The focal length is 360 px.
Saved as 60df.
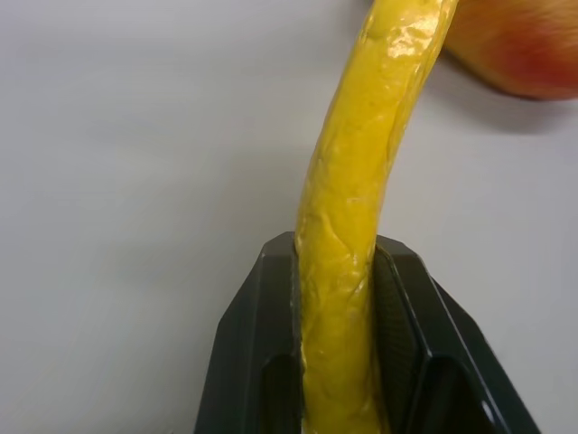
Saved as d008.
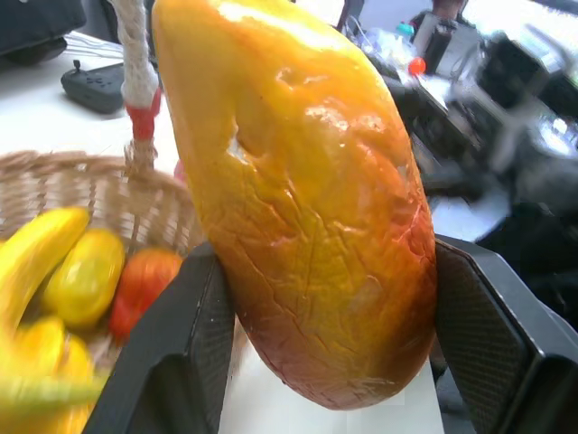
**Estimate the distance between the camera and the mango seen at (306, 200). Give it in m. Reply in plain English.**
Roughly 0.065 metres from the viewpoint.

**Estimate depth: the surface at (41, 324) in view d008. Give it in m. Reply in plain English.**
Maybe 0.212 metres.

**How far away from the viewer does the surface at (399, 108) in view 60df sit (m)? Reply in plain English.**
Close to 0.076 metres.

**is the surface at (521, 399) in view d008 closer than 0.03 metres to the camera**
Nope

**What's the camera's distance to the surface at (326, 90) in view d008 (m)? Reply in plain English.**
0.066 metres.

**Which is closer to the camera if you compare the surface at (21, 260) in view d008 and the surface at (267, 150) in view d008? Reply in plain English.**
The surface at (267, 150) in view d008 is closer.

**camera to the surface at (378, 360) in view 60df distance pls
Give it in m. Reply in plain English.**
That's 0.070 metres.

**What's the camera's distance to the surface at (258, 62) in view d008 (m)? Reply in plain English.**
It's 0.064 metres away.

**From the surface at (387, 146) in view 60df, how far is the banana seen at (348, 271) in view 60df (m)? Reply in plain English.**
Estimated: 0.028 metres.

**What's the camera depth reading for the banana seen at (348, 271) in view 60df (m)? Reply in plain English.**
0.069 metres, roughly.

